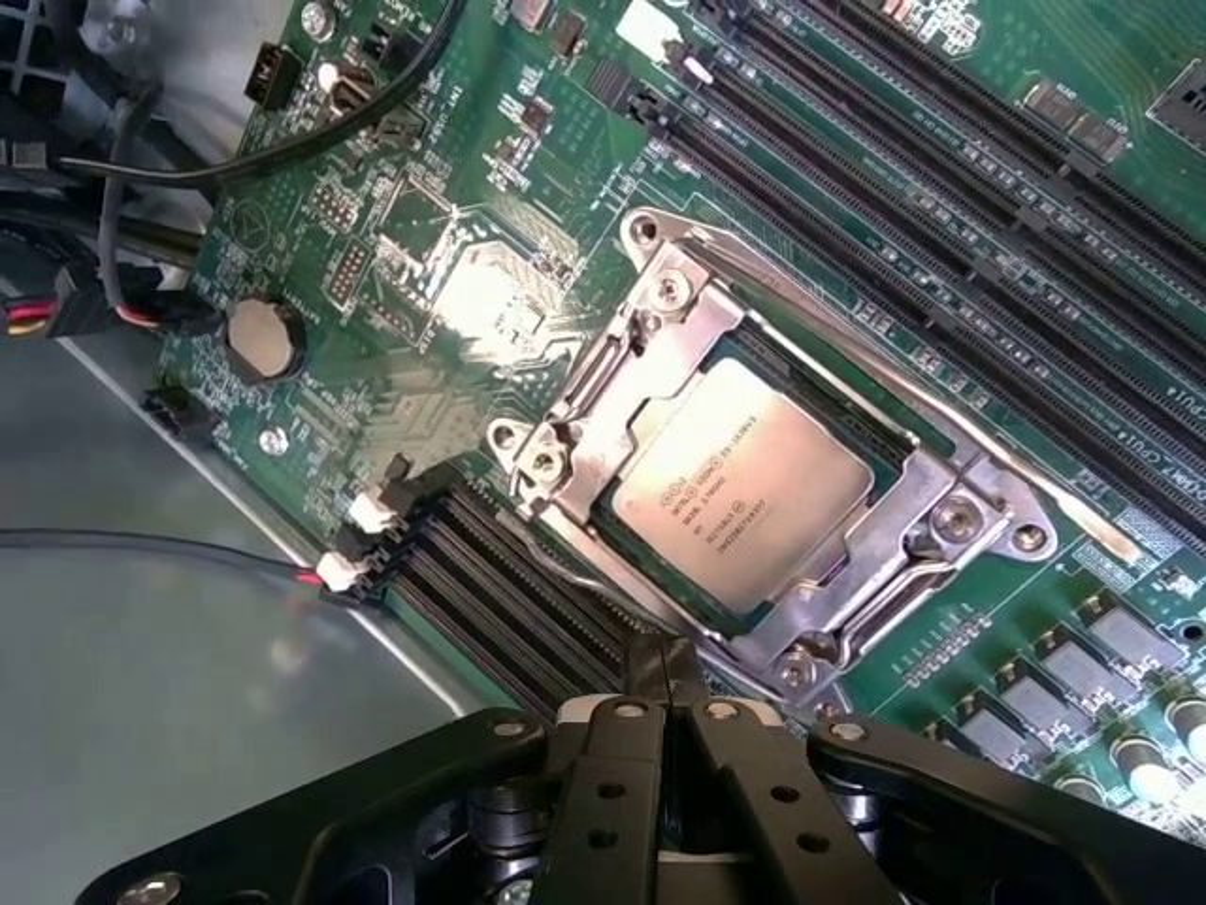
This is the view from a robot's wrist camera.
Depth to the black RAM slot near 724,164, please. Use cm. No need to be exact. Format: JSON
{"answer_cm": 14}
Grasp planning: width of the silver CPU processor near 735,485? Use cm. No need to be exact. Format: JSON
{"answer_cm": 4}
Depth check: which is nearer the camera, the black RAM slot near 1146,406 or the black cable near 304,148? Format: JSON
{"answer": "black RAM slot"}
